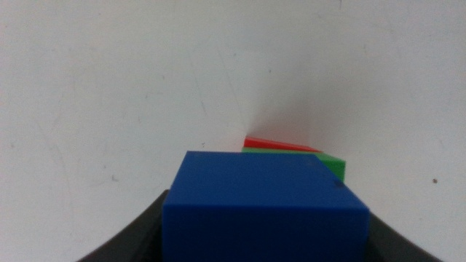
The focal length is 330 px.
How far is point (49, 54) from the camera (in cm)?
24.6
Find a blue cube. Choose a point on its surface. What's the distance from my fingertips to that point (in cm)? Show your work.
Where the fingertips would meet: at (248, 221), depth: about 11.9 cm
Blue cube: at (266, 207), depth: about 8.5 cm
Ahead = object depth - fingertip depth = 8.5 - 11.9 = -3.4 cm
Right of the fingertips: about 0.2 cm
Down from the fingertips: about -1.3 cm
Total distance = sqrt(ahead^2 + right^2 + down^2) = sqrt((-3.4)^2 + 0.2^2 + (-1.3)^2) = 3.6 cm
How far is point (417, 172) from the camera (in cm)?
24.7
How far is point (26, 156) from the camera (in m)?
0.244
